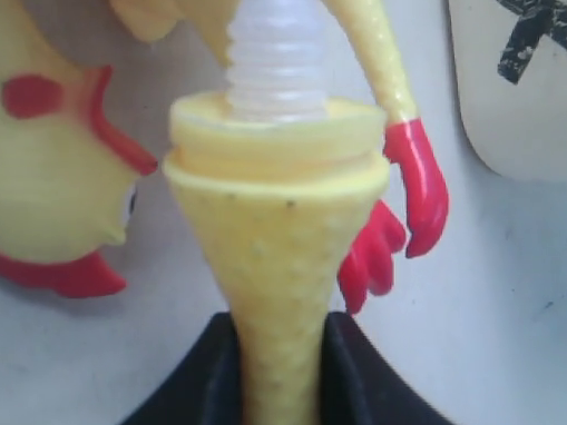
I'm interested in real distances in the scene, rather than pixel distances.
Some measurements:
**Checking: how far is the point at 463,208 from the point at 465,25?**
Around 9.8 cm

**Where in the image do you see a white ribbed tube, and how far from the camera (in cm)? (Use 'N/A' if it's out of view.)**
273,52, 8.8 cm

